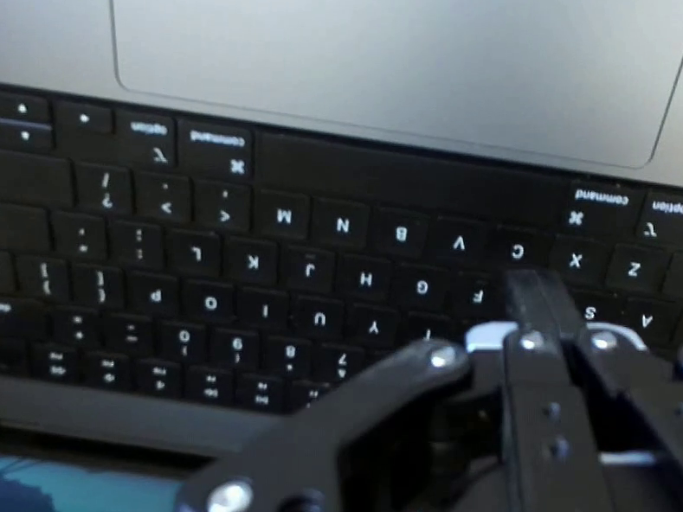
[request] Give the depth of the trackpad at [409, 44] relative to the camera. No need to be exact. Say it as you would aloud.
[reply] Eighteen centimetres.
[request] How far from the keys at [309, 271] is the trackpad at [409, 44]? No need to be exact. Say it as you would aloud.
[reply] Eight centimetres.
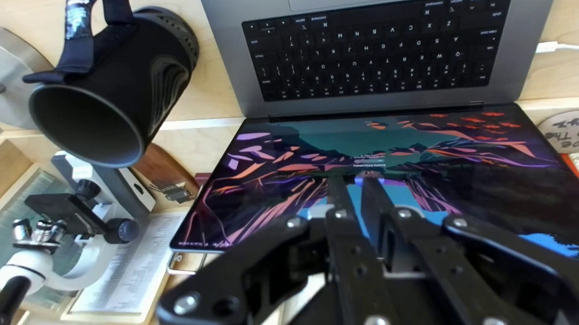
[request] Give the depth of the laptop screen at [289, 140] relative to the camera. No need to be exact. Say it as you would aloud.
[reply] Forty-two centimetres.
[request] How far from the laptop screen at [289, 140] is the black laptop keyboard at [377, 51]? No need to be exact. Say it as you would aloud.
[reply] Fifteen centimetres.
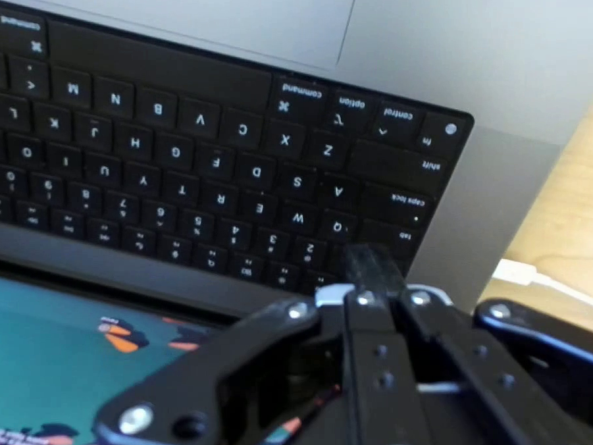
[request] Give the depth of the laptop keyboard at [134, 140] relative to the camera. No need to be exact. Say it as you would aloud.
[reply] Twenty-two centimetres.
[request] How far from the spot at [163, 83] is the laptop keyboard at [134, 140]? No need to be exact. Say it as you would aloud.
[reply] Three centimetres.
